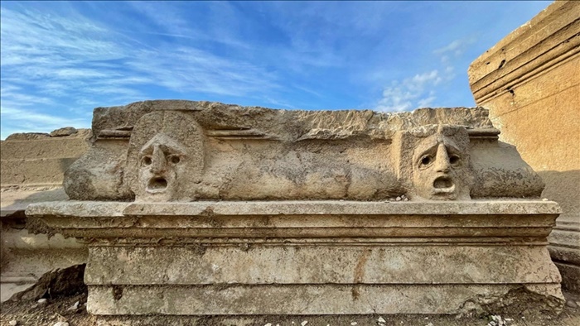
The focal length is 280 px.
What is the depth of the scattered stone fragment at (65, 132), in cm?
303.7
